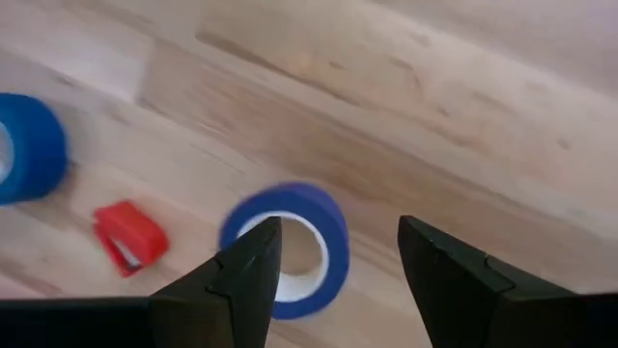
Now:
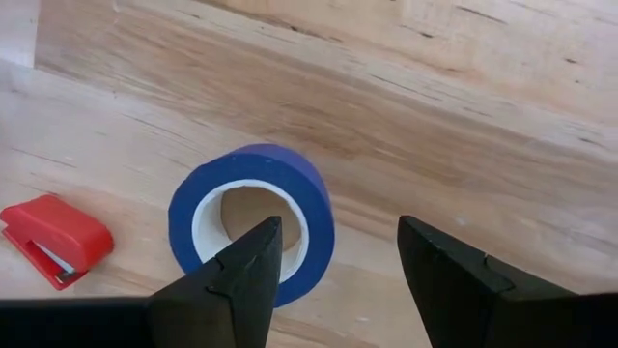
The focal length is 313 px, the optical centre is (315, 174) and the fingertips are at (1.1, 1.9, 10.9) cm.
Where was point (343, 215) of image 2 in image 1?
[358, 248]
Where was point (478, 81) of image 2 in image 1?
[484, 153]
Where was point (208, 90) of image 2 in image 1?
[263, 135]
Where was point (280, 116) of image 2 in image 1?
[317, 162]
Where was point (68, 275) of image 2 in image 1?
[131, 267]
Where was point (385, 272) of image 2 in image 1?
[388, 301]
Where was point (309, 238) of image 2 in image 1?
[328, 265]
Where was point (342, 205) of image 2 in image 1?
[358, 240]
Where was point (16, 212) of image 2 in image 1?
[103, 212]
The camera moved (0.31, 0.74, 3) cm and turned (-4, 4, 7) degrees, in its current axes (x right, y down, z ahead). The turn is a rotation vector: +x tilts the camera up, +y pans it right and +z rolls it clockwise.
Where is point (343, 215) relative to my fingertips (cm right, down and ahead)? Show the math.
Same point in image 1: (358, 248)
Lens distortion: small
With the camera's turn undone = (358, 248) rotated by (4, -4, -7) degrees = (343, 221)
Disparity in y = 221 − 215 = 6 px, too small to triangulate
Estimated depth ≈ 13.9 cm
Right of the camera = (x − centre x) × depth / focal length = (343 − 315) × 13.9 / 313 = 1.2 cm
Down from the camera = (y − centre y) × depth / focal length = (215 − 174) × 13.9 / 313 = 1.8 cm
Offset = (right, down, depth) − fingertips = (1.2, 1.8, 13.9) − (1.1, 1.9, 10.9) = (0.1, -0.1, 3.0) cm
Between the fingers? no
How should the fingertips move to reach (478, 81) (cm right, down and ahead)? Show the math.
Same point in image 1: (484, 153)
Lens distortion: small
With the camera's turn undone = (484, 153) rotated by (4, -4, -7) degrees = (453, 113)
Disparity in y = 113 − 81 = 32 px
Pixels from centre = 113 − 174 = -61 px
Depth = (focal length × move down − pixels from centre × move ahead) / disparity = (313 × 0.74 − (-61) × 3) / 32 = (231.62 − (-183)) / 32 = 414.62 / 32 = 13.0 cm
Right of the camera = (x − centre x) × depth / focal length = (478 − 315) × 13.0 / 313 = 6.8 cm
Down from the camera = (y − centre y) × depth / focal length = (81 − 174) × 13.0 / 313 = -3.9 cm
Offset = (right, down, depth) − fingertips = (6.8, -3.9, 13.0) − (1.1, 1.9, 10.9) = (5.7, -5.8, 2.1) cm
Between the fingers? no
